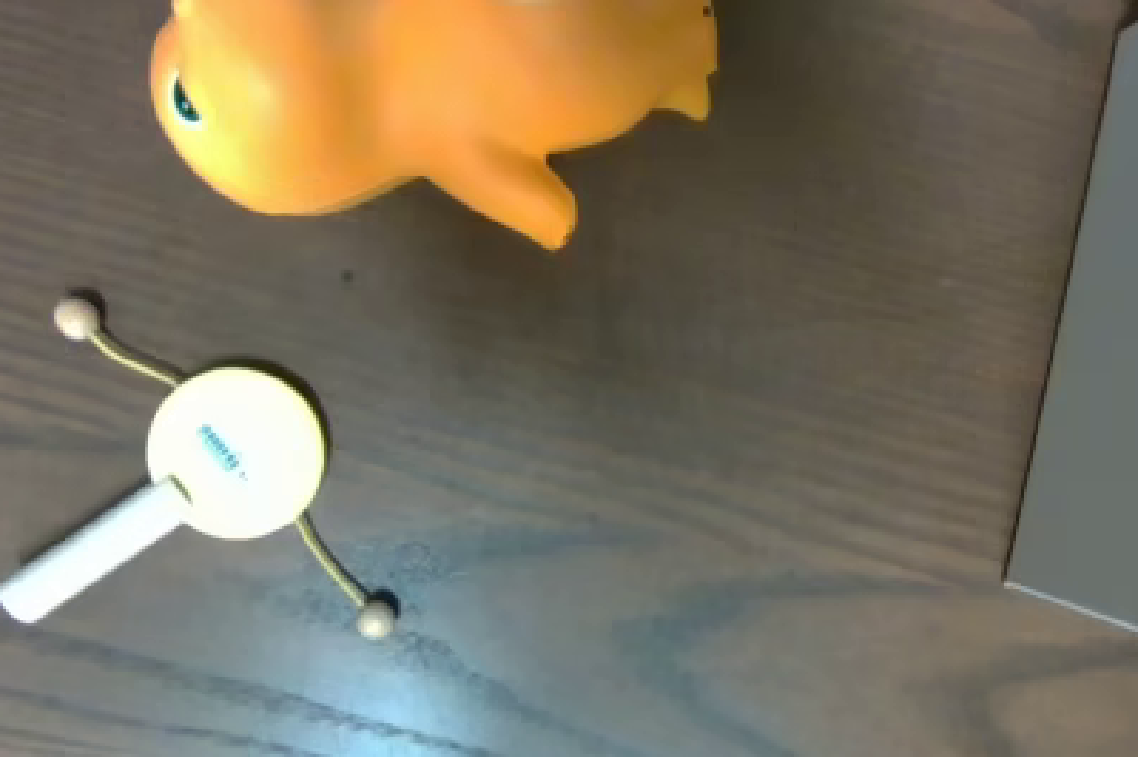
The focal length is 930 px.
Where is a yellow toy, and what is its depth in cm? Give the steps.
Position in the image: (337, 95)
Edges: (163, 122), (638, 122)
Apparent span = 638 - 163 = 475 px
Real span ≈ 11.6 cm
Depth = focal length × real span / apparent span = 930 × 11.6 / 475 = 22.7 cm
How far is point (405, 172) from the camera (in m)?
0.235
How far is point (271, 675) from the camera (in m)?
0.287
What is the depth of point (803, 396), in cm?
29.8
